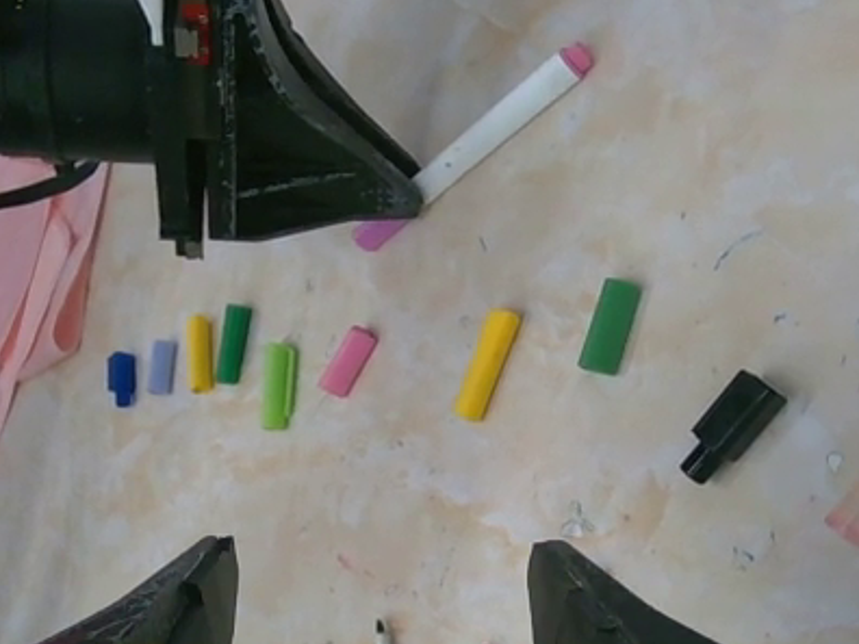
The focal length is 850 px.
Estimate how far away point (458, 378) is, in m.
0.329
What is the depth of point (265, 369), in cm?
40.2
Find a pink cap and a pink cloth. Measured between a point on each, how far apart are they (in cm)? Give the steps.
Pink cap: at (337, 380), depth ≈ 36.8 cm
Pink cloth: at (29, 278), depth ≈ 65.6 cm
Offset in the image plane ≈ 28.1 cm
Depth offset = 65.6 - 36.8 = 28.8 cm
Total distance = sqrt(offset in the image plane^2 + depth offset^2) = sqrt(28.1^2 + 28.8^2) = 40.2 cm
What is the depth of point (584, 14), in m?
0.315
